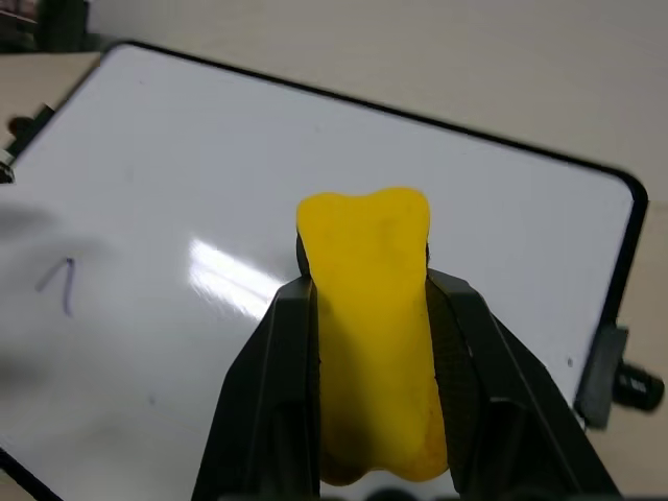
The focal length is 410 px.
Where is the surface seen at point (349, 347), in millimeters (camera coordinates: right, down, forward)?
(4, 21, 90)

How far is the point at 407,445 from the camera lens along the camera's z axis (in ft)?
0.278

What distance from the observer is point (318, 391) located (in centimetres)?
7.6

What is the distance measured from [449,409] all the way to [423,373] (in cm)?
1.1

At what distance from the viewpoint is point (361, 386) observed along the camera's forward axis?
3.49 inches

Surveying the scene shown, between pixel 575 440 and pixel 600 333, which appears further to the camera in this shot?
pixel 600 333

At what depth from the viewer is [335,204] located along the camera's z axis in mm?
111

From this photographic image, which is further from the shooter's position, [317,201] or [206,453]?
[317,201]

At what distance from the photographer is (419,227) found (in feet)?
0.351

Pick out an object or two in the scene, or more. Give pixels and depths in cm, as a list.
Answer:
- eraser (371,314): 9.3 cm

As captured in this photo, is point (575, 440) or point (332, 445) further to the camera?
point (332, 445)

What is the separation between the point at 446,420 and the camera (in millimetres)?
81

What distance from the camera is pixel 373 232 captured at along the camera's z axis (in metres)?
0.106

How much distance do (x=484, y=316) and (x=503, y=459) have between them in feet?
0.078

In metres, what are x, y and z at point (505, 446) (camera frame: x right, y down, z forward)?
(0.029, 0.032, 0.066)

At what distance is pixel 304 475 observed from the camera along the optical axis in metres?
0.066

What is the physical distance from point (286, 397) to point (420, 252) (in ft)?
0.177
